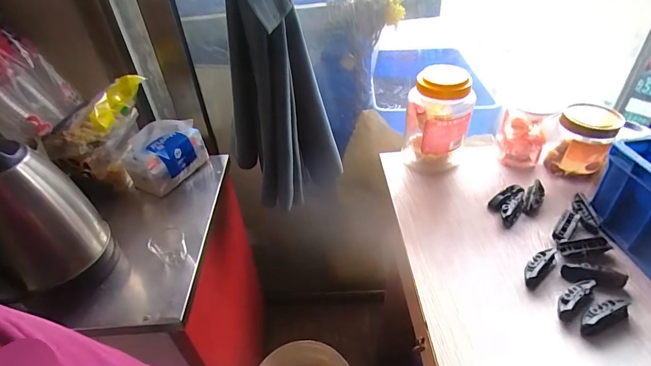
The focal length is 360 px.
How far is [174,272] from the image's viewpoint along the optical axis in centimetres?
60.6

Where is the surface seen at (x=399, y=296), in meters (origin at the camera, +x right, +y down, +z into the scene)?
(0.241, 0.372, 1.192)

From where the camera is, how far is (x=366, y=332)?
3.827 ft

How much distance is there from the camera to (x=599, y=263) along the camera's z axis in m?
0.485

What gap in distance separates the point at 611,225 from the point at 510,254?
15.6 cm

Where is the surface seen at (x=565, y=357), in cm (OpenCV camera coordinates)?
(26.5, 19.3, 40.4)

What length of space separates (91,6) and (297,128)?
0.457 m

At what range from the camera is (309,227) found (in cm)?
126.0

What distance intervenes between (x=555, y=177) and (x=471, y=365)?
0.404m

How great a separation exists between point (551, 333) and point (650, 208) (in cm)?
20.4

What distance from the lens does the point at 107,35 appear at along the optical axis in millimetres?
746

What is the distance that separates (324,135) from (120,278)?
0.465 meters

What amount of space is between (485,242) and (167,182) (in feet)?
1.972

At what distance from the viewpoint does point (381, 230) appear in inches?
46.31

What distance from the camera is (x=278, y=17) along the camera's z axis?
577 millimetres

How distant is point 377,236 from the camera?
1.192 metres

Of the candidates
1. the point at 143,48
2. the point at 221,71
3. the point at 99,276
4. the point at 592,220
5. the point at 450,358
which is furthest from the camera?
the point at 221,71

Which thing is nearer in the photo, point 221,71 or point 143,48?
point 143,48

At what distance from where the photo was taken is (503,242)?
52.9 centimetres

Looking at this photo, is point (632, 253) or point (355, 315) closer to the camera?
point (632, 253)

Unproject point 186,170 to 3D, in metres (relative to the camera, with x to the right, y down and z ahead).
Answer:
(-0.300, -0.027, 0.786)

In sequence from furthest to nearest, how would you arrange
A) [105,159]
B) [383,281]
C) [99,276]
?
[383,281] > [105,159] > [99,276]

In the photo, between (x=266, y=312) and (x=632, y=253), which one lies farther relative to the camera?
(x=266, y=312)
